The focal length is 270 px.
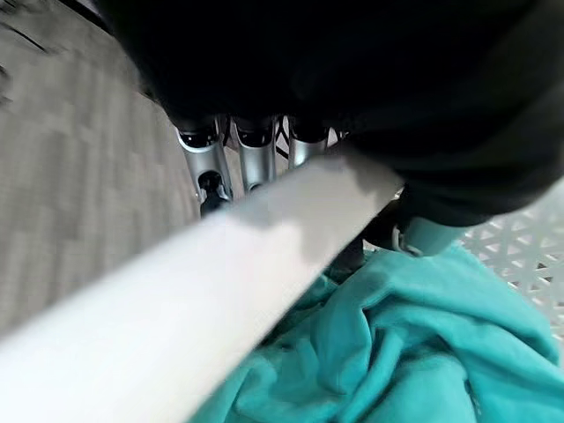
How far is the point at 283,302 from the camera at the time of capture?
0.218 ft

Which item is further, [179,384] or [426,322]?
[426,322]

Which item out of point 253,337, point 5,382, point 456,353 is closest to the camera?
point 5,382

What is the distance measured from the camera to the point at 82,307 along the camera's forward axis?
0.047 m

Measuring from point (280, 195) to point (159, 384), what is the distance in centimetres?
4.6

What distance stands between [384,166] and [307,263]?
3.8 centimetres

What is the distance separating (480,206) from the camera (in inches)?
2.76

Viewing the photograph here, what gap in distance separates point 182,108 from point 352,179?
51 millimetres

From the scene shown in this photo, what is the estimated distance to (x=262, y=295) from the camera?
2.47 inches

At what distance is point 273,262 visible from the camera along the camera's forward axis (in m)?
0.065

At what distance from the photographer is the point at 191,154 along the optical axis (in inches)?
4.45

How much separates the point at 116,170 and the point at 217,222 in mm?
1003

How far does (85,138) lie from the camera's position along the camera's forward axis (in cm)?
89.0

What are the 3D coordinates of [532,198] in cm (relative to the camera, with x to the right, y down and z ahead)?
(5.8, -0.7, 6.5)

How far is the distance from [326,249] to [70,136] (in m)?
1.100

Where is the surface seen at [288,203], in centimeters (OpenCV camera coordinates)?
(0.0, -0.6, 6.8)

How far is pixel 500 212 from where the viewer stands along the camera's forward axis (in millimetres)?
71

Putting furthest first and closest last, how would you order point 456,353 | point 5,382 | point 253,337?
1. point 456,353
2. point 253,337
3. point 5,382

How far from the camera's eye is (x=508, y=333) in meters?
0.124

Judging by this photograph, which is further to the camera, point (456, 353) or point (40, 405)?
point (456, 353)

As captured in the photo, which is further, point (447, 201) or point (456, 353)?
point (456, 353)

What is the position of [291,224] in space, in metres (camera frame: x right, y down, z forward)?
(0.001, -0.001, 0.067)

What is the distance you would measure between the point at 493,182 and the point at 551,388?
0.118 meters
